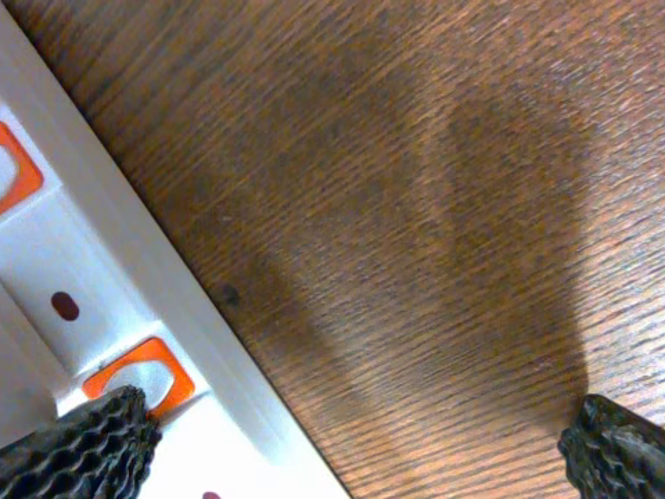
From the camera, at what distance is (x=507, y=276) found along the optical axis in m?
0.094

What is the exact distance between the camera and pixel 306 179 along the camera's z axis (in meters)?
0.101

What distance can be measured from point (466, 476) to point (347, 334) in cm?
4.7

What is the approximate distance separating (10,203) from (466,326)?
0.101m

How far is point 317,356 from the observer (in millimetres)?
113

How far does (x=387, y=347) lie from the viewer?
0.106 m

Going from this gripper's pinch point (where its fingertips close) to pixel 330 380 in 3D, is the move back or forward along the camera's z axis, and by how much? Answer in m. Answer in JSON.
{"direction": "forward", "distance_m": 0.019}

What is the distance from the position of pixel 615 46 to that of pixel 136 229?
0.104m

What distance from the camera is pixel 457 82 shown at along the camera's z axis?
85 mm

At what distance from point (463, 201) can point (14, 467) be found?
3.39 inches

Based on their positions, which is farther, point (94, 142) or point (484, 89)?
point (94, 142)

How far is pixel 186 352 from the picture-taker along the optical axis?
0.102m

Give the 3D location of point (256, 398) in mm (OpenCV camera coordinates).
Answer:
(-18, 36, 110)

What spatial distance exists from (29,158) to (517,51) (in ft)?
0.330

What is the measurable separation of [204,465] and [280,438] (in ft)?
0.059

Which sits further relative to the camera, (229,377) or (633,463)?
(229,377)

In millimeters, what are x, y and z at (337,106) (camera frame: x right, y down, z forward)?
(1, -30, 94)

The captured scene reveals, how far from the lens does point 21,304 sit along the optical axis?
3.96 inches

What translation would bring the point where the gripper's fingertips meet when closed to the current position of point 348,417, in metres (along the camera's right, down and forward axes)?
(-0.002, 0.009, 0.021)

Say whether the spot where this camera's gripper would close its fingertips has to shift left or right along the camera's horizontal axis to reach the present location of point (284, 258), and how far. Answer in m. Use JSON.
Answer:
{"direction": "left", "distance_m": 0.017}

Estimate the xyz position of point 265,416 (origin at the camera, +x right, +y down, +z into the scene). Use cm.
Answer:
(-1.6, 4.0, 10.9)

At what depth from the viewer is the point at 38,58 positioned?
4.26 inches

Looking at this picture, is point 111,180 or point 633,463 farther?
point 111,180

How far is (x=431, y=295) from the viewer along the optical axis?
0.328 ft

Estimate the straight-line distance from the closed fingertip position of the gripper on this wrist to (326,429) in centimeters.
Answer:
2.8
